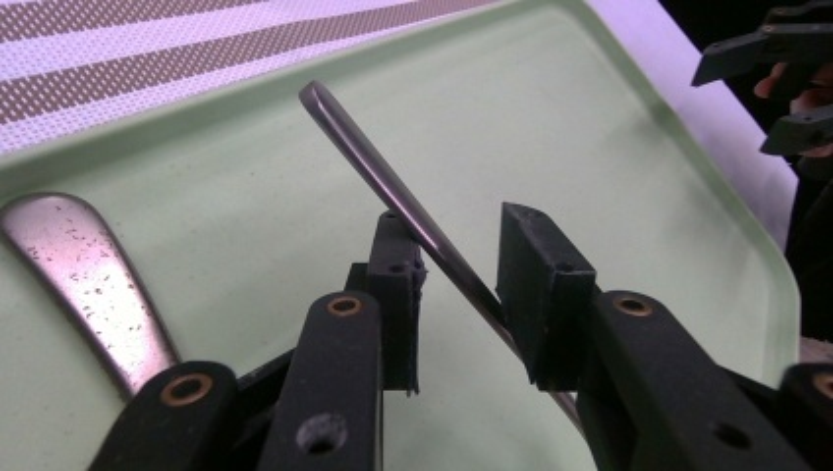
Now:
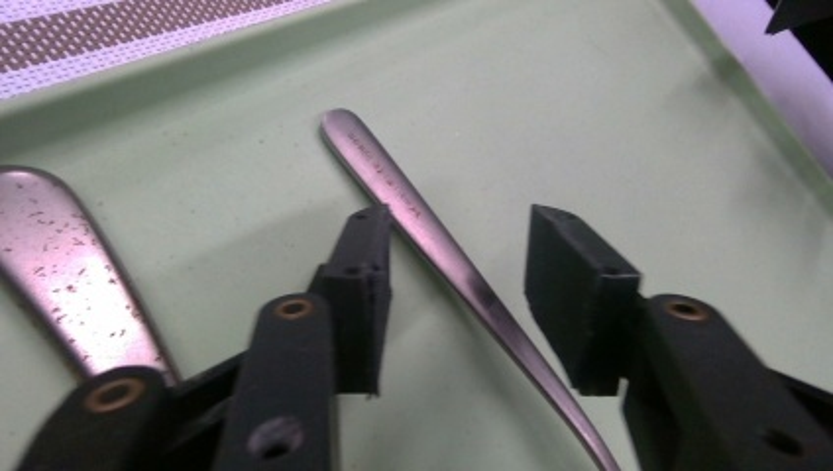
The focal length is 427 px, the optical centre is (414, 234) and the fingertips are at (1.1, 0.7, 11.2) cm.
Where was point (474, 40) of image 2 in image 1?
[436, 88]
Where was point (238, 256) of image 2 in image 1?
[232, 268]
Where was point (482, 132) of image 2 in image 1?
[441, 167]
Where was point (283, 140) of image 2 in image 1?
[270, 173]
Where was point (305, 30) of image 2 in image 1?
[291, 81]
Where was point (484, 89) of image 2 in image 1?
[444, 130]
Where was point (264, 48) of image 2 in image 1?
[257, 96]
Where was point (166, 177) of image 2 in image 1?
[172, 202]
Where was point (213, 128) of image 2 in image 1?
[211, 162]
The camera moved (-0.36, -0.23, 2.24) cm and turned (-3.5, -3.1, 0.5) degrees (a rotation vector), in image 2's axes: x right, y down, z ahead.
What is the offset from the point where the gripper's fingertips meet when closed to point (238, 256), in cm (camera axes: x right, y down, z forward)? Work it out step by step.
Same point in image 1: (232, 268)
Lens distortion: small
Without the rotation = (232, 268) rotated by (3.5, 3.1, -0.5) degrees = (259, 243)
Parallax in x = 259 − 238 = 21 px
Pixels from centre = 259 − 414 = -155 px
Depth = (focal length × move right − pixels from centre × move ahead) ÷ parallax = (427 × (-0.36) − (-155) × 2.24) ÷ 21 = (-153.72 − (-347.2)) ÷ 21 = 193.48 ÷ 21 = 9.2 cm
Right of the camera = (x − centre x) × depth ÷ focal length = (238 − 414) × 9.2 ÷ 427 = -3.8 cm
Down from the camera = (y − centre y) × depth ÷ focal length = (256 − 234) × 9.2 ÷ 427 = 0.5 cm
Offset = (right, down, depth) − fingertips = (-3.8, 0.5, 9.2) − (1.1, 0.7, 11.2) = (-4.9, -0.2, -2.0) cm
Would closing now pinch that exact spot? maybe
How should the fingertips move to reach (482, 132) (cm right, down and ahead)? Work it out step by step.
Same point in image 1: (441, 167)
Lens distortion: small
Without the rotation = (441, 167) rotated by (3.5, 3.1, -0.5) degrees = (464, 139)
Parallax in x = 464 − 482 = -18 px
Pixels from centre = 464 − 414 = 50 px
Depth = (focal length × move right − pixels from centre × move ahead) ÷ parallax = (427 × (-0.36) − 50 × 2.24) ÷ (-18) = (-153.72 − 112) ÷ (-18) = -265.72 ÷ (-18) = 14.8 cm
Right of the camera = (x − centre x) × depth ÷ focal length = (482 − 414) × 14.8 ÷ 427 = 2.4 cm
Down from the camera = (y − centre y) × depth ÷ focal length = (132 − 234) × 14.8 ÷ 427 = -3.5 cm
Offset = (right, down, depth) − fingertips = (2.4, -3.5, 14.8) − (1.1, 0.7, 11.2) = (1.3, -4.2, 3.6) cm
Would closing now pinch that exact spot? no
